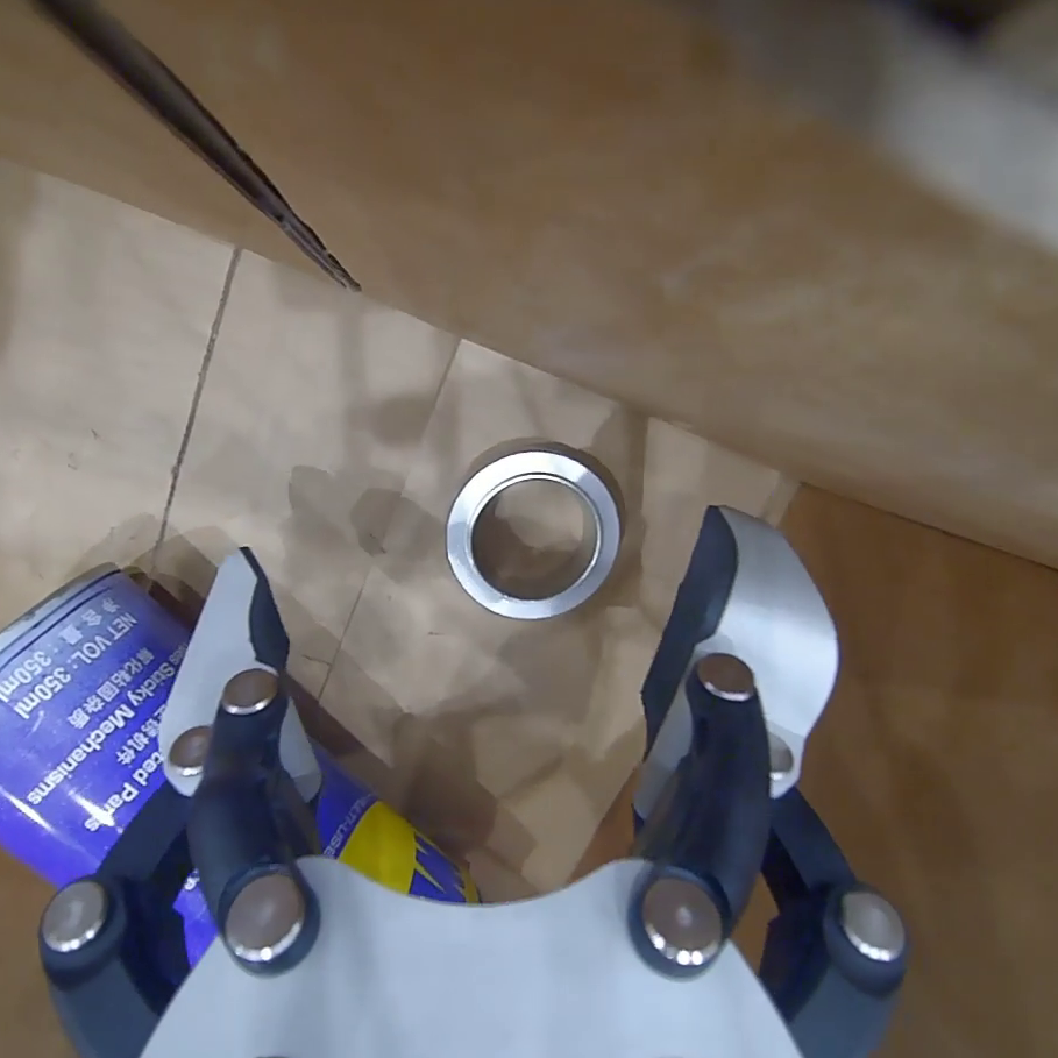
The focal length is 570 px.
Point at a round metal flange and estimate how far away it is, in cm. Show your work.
Location: (562, 469)
Edge pixels: (446, 534), (620, 534)
Size in pixels = 620 − 446 = 174 px
True size ≈ 5.5 cm
Depth = focal length × true size ÷ size in pixels = 570 × 5.5 ÷ 174 = 18.0 cm
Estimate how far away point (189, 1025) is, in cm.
5.5
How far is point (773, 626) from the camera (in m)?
0.087
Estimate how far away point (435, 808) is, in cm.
20.9
